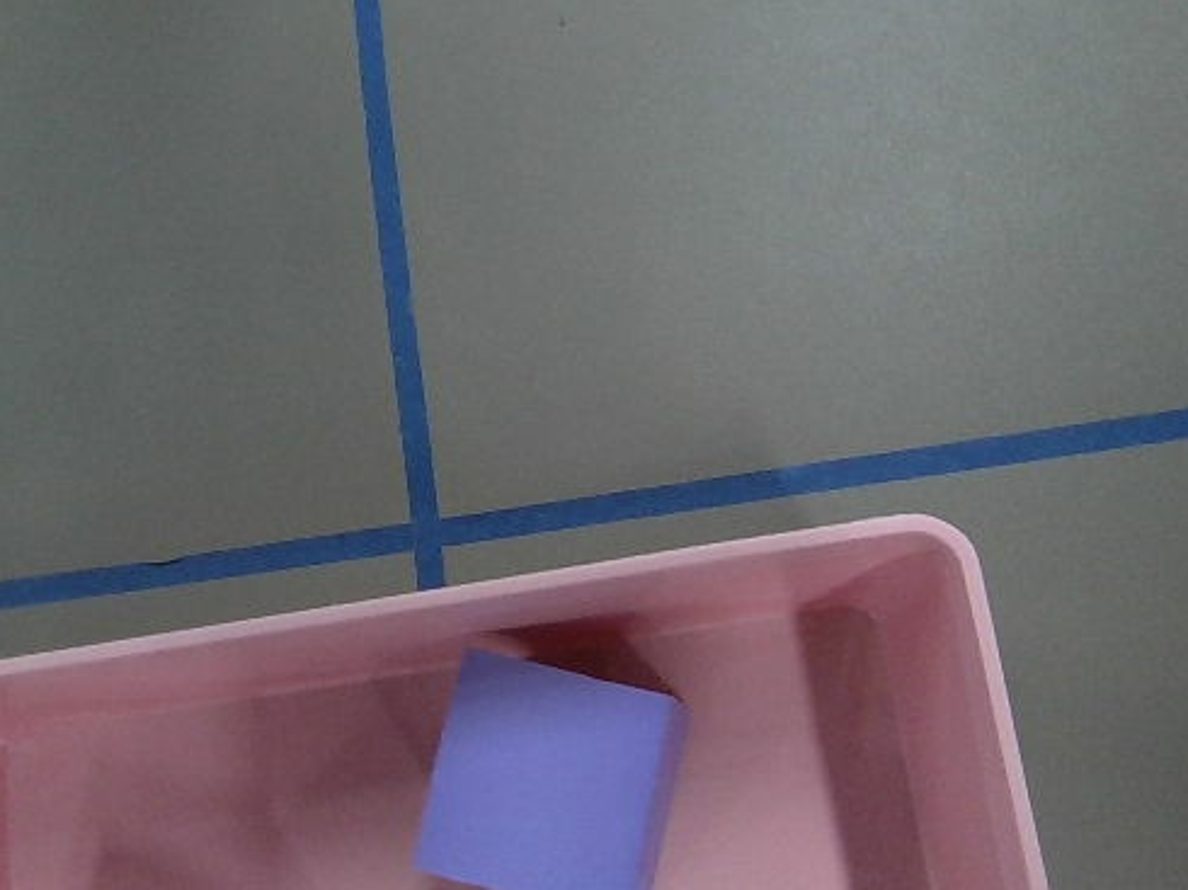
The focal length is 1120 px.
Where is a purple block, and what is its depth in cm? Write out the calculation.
Location: (553, 779)
Edge pixels: (436, 758), (665, 813)
Apparent span = sqrt((665 - 436)**2 + (813 - 758)**2) = 236 px
True span ~ 6.4 cm
Distance from the camera = focal length * true span / apparent span = 1120 * 6.4 / 236 = 30.4 cm
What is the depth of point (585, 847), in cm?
29.8
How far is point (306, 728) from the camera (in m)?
0.38
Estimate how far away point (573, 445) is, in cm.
39.2
